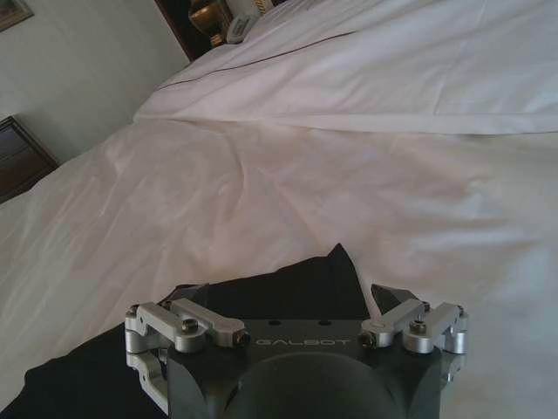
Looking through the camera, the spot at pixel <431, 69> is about 0.389 metres away.
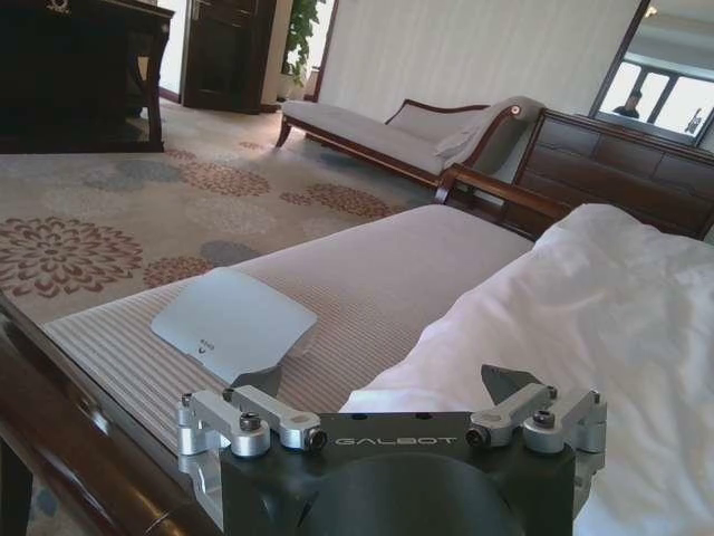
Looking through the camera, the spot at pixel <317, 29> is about 5.000 metres away.
